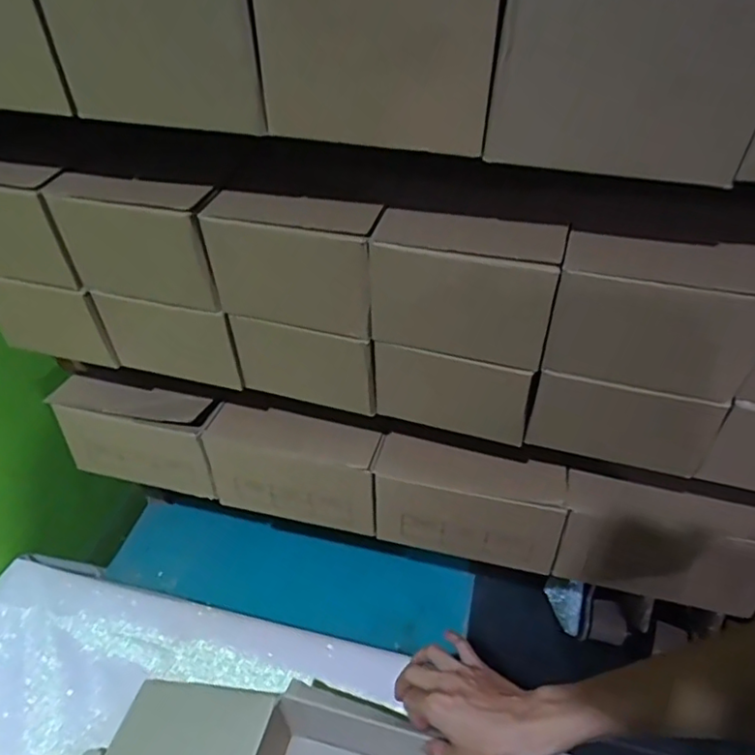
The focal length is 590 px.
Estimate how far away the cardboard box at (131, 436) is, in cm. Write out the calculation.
Endpoints: (46, 400), (203, 429)
Real span ~ 19.3 cm
Span in the image = sqrt((203 - 46)**2 + (429 - 400)**2) = 160 px
Depth = focal length * real span / span in the image = 590 * 19.3 / 160 = 71.2 cm
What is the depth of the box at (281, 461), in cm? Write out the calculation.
Endpoints: (203, 445), (372, 481)
Real span ~ 19.6 cm
Span in the image = sqrt((372 - 203)**2 + (481 - 445)**2) = 173 px
Depth = focal length * real span / span in the image = 590 * 19.6 / 173 = 66.8 cm
